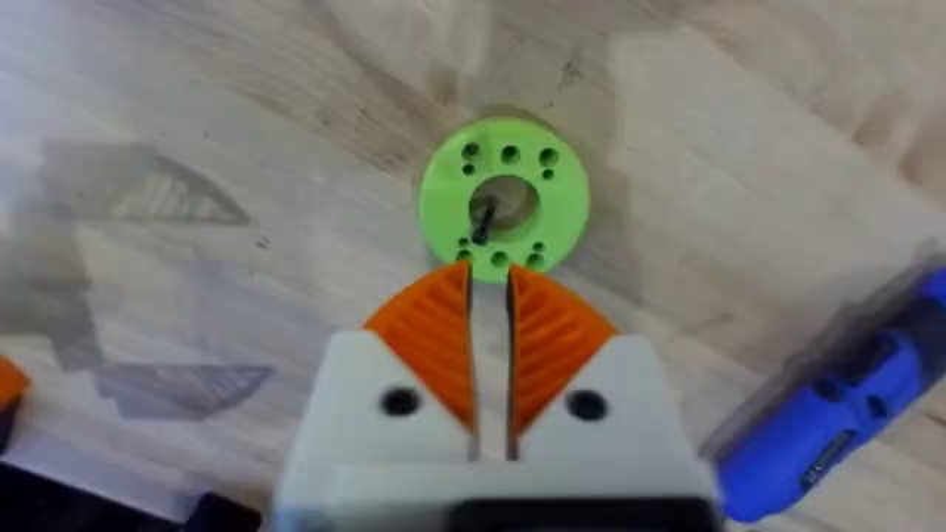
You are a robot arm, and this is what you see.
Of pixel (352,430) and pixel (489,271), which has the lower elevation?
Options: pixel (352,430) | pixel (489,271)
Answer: pixel (489,271)
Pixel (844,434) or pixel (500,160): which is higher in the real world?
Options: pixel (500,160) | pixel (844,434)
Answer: pixel (844,434)
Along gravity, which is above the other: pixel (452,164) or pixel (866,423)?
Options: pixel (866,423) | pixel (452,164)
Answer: pixel (866,423)
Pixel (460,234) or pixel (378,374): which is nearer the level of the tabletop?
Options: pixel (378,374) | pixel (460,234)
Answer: pixel (460,234)
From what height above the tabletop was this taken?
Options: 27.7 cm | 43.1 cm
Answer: 27.7 cm
